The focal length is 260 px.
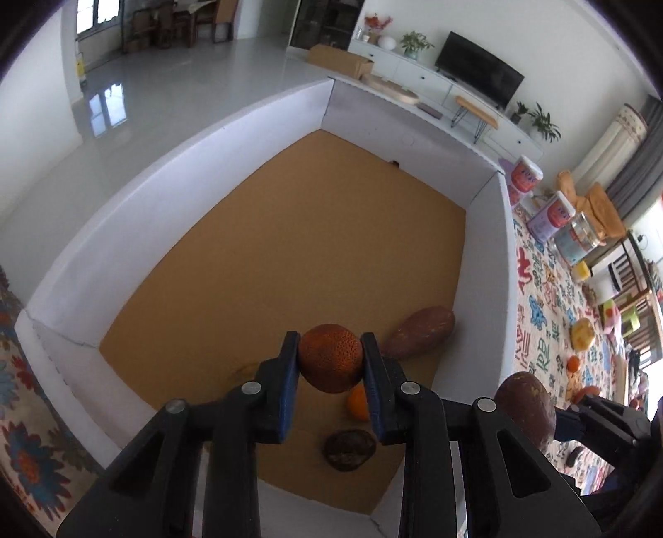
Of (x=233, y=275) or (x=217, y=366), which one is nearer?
(x=217, y=366)

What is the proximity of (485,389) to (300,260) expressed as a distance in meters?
0.201

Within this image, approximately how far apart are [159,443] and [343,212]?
285 millimetres

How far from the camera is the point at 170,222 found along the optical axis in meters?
0.199

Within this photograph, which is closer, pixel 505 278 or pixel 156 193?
pixel 156 193

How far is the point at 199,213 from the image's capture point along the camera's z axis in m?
0.240

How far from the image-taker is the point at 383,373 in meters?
0.083

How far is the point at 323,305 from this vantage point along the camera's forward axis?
9.29 inches

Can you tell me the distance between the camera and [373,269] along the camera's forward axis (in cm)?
26.9

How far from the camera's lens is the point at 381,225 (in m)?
0.304

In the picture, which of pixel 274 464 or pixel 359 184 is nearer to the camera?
pixel 274 464

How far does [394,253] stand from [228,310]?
188 mm

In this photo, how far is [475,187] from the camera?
1.099 feet

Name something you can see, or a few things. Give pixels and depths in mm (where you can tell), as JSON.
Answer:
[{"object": "yellow fruit", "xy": [584, 331]}, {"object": "long reddish-brown sweet potato", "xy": [419, 333], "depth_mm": 211}, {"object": "brown floor", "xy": [207, 276], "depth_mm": 220}, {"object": "small bright orange citrus", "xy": [357, 404], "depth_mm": 179}]

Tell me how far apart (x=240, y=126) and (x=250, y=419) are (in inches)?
9.60

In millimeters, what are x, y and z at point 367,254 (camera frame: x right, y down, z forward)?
(43, -21, 277)

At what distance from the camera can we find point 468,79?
175.9 cm

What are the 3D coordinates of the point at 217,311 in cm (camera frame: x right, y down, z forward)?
(-9.7, 3.3, 20.8)
